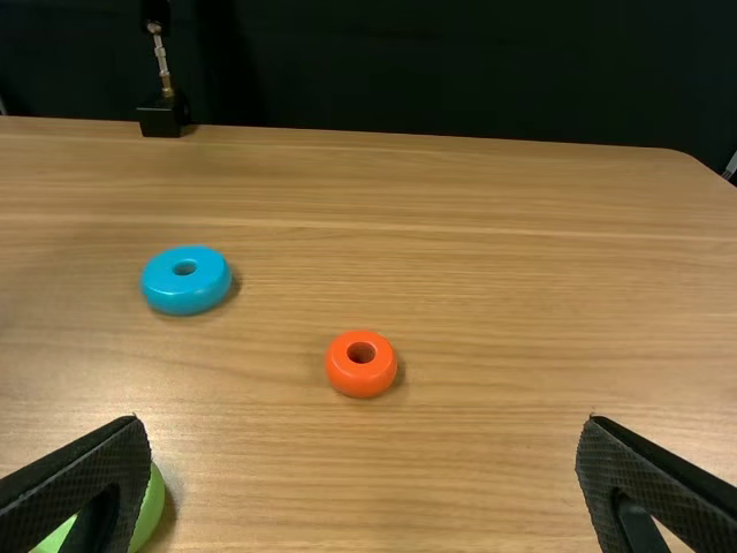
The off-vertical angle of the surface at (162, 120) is 11 degrees.
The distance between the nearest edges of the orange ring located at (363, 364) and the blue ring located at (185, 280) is 3.7 in.
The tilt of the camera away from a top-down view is 51 degrees.
